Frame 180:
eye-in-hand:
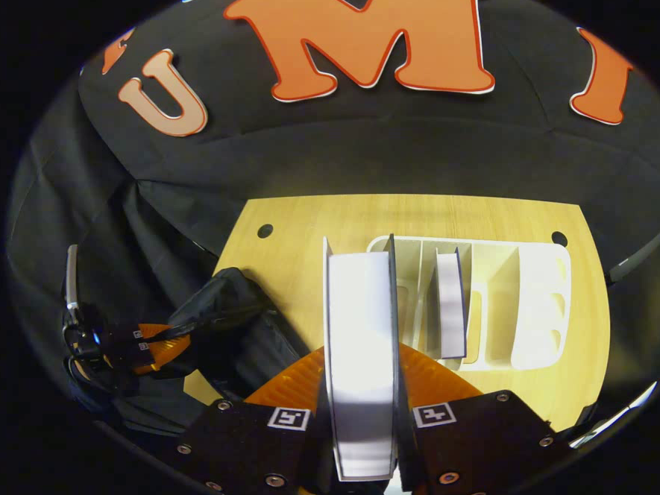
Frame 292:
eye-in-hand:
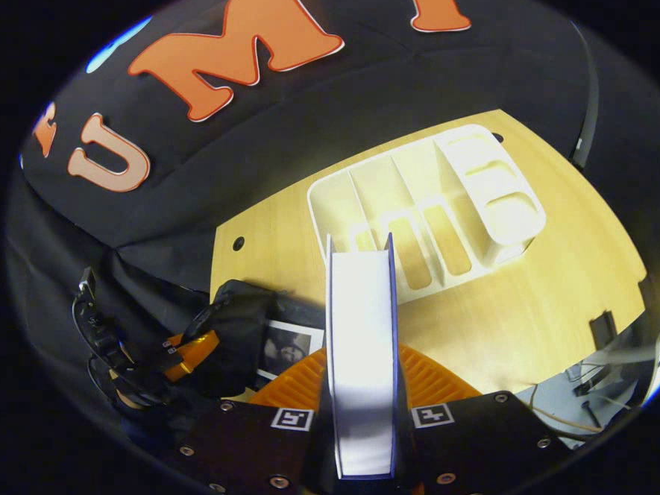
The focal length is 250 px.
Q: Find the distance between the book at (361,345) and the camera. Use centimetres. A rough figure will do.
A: 11
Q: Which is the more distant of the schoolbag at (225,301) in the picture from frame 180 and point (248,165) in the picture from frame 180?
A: point (248,165) in the picture from frame 180
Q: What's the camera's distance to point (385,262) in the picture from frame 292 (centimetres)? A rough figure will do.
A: 13
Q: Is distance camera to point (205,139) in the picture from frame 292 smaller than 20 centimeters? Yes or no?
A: No
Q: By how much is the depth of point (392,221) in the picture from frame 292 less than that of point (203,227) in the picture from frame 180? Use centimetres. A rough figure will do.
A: 45
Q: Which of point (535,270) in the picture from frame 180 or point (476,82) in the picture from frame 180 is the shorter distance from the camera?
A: point (476,82) in the picture from frame 180
